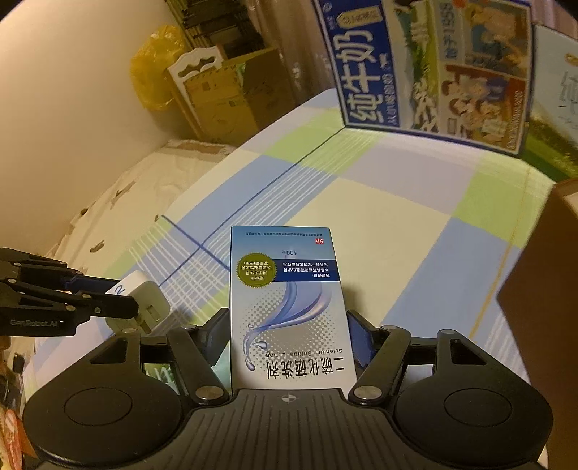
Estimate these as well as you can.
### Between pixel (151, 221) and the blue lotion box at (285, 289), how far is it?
0.942 m

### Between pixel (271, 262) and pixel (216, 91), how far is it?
1.082 m

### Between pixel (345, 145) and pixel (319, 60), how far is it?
1.315 m

